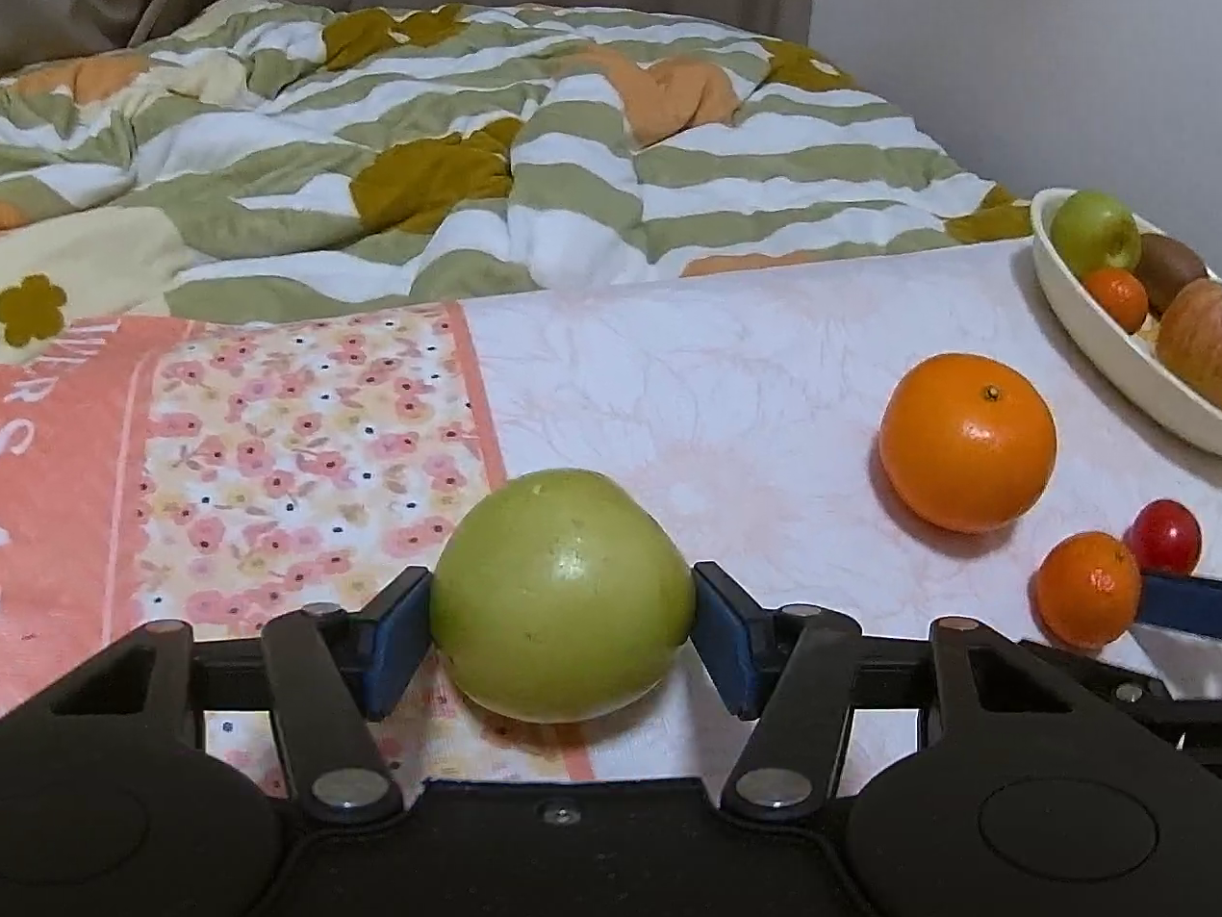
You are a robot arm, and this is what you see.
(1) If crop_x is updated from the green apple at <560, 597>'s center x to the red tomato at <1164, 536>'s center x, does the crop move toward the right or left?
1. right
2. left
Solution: 1
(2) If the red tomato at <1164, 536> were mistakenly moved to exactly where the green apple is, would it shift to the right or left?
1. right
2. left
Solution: 2
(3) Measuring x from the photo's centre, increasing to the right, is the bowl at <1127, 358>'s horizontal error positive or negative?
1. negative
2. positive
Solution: 2
